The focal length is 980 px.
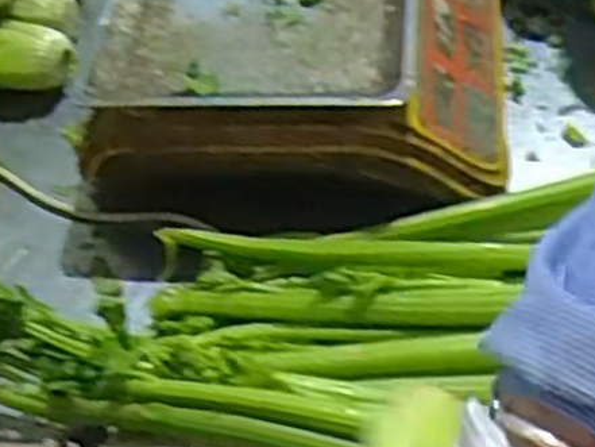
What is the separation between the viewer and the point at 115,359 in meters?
0.596

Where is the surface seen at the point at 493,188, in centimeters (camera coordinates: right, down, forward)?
(14.6, -2.6, 72.3)

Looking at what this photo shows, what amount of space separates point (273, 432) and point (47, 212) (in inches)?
12.82

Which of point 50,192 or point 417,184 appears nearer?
point 417,184

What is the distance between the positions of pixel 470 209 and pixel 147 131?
0.242m

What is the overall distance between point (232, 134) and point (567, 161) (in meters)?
0.272

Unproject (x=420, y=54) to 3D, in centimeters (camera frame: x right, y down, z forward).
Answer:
(9.3, -12.8, 73.6)

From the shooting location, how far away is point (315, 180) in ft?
2.391

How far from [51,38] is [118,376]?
410mm

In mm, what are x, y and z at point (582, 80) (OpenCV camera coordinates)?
(250, -126, 846)

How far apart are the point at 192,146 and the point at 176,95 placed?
0.137 feet

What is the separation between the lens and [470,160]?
715 millimetres

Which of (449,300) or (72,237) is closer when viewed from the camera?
(449,300)

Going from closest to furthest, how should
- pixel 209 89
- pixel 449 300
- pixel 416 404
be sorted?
pixel 416 404
pixel 449 300
pixel 209 89

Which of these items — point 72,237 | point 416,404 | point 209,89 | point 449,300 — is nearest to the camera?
point 416,404

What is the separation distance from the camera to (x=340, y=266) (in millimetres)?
669

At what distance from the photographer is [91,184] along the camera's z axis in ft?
2.561

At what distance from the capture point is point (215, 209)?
77.1cm

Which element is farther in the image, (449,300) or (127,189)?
(127,189)

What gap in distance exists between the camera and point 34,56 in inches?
34.53

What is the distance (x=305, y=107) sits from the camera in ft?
2.238

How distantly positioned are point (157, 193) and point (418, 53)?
9.07 inches

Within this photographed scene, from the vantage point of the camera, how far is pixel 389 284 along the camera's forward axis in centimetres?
65.0
